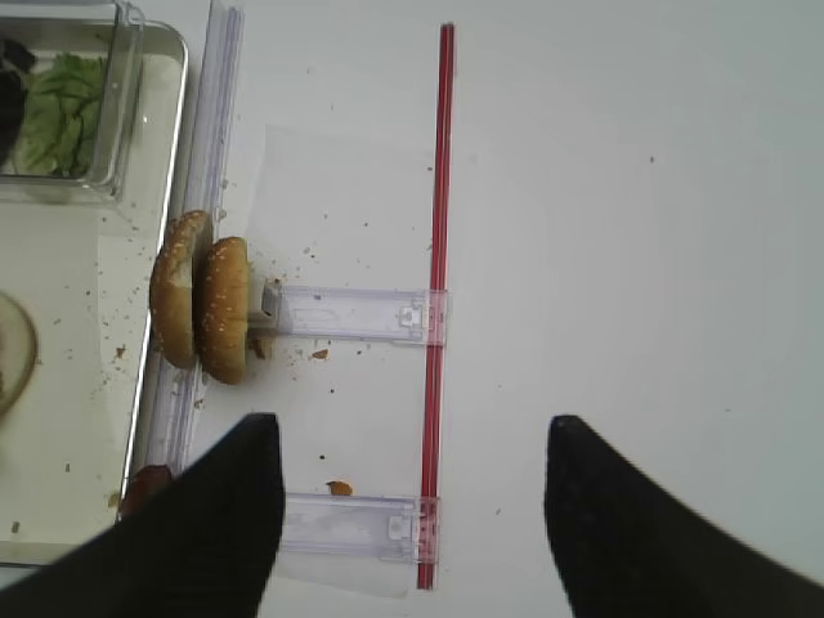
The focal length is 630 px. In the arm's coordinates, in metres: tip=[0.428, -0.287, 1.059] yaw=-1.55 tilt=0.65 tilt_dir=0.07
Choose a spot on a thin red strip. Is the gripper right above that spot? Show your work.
Thin red strip: at (447, 31)
Going straight down, the gripper lands at: (429, 463)
Gap right in the picture ≈ 0.015 m
Gap up in the picture ≈ 0.322 m
Picture right, in the arm's axes = (cos(yaw), sin(yaw)) = (cos(-1.55), sin(-1.55)) = (0.021, -1.000)
Picture up, in the arm's axes = (-sin(yaw), cos(yaw)) = (1.000, 0.021)
Move = gap right × picture right + gap up × picture up = 0.015 × (0.021, -1.000) + 0.322 × (1.000, 0.021) = (0.322, -0.008) m
New position = tip + move = (0.428, -0.287) + (0.322, -0.008) = (0.750, -0.295) m
Distance to move = √(0.322² + (-0.008)²) = 0.322 m
Lined up (within 0.02 m)? 0.322 ≥ 0.02, so no
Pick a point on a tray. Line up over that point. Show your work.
Tray: at (75, 267)
Going straight down, the gripper lands at: (429, 463)
Gap right in the picture ≈ -0.242 m
Gap up in the picture ≈ 0.130 m
Picture right, in the arm's axes = (cos(yaw), sin(yaw)) = (cos(-1.55), sin(-1.55)) = (0.021, -1.000)
Picture up, in the arm's axes = (-sin(yaw), cos(yaw)) = (1.000, 0.021)
Move = gap right × picture right + gap up × picture up = -0.242 × (0.021, -1.000) + 0.130 × (1.000, 0.021) = (0.125, 0.245) m
New position = tip + move = (0.428, -0.287) + (0.125, 0.245) = (0.553, -0.042) m
Distance to move = √(0.125² + 0.245²) = 0.275 m
Lined up to begin with (within 0.02 m)? 0.275 ≥ 0.02, so no
